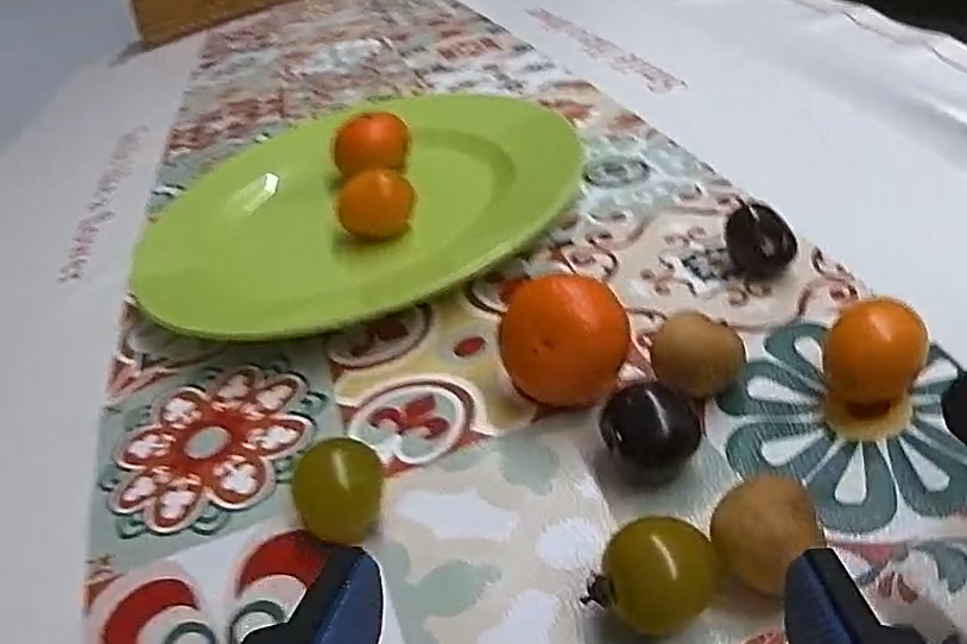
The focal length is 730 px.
Q: If x were measured leftward from the right edge, which of the small round yellow-green tomato at pixel (336, 477) and the image centre would have the higher x, the centre or the object?
(a) the object
(b) the centre
A: (a)
Q: If the image were flipped vertically, which would be further left, the small round yellow-green tomato at pixel (336, 477) or the green tomato at pixel (659, 573)?
(a) the green tomato
(b) the small round yellow-green tomato
A: (b)
Q: If the green tomato at pixel (659, 573) were pushed a little toward the right edge of the frame, would it get farther from the centre?
(a) yes
(b) no
A: (a)
